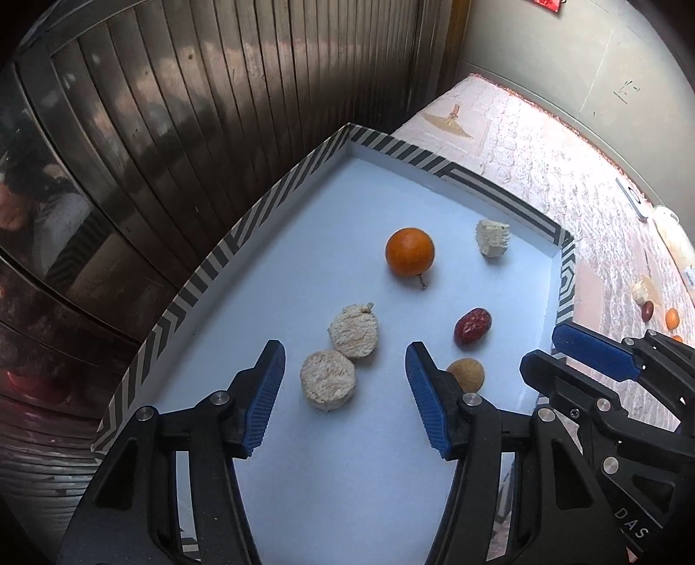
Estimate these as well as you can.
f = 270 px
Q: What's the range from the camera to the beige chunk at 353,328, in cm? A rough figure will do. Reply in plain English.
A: The beige chunk at 353,328 has a depth from the camera of 15 cm.
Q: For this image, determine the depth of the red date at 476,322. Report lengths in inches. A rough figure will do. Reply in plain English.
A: Seen from the camera, the red date at 476,322 lies at a depth of 6 in.
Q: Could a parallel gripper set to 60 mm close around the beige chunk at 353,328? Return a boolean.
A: True
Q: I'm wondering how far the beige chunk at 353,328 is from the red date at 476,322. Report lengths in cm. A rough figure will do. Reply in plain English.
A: The direct distance between the red date at 476,322 and the beige chunk at 353,328 works out to 8 cm.
